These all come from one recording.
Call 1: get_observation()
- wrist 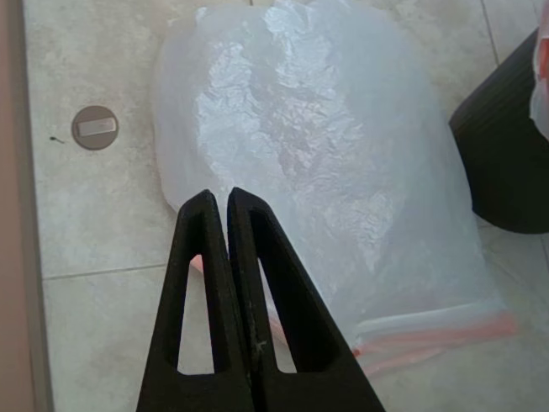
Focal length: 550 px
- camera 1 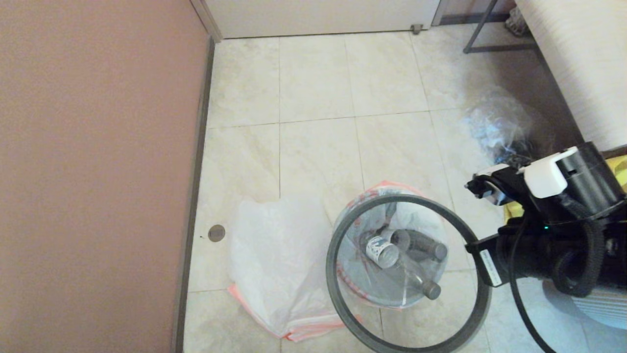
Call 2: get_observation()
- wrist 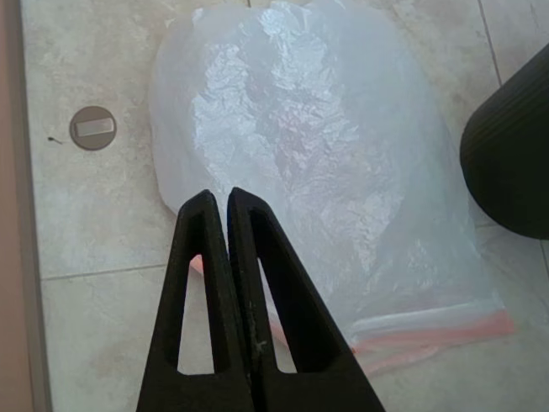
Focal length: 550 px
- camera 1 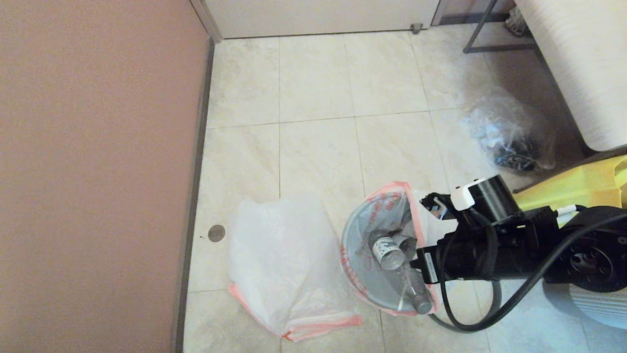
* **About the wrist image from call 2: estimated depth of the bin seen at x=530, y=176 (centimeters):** 59
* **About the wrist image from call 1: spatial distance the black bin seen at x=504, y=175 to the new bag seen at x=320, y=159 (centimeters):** 21
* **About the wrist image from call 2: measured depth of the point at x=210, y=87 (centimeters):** 53
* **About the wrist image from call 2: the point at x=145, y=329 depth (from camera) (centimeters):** 62
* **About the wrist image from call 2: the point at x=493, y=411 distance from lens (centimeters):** 68
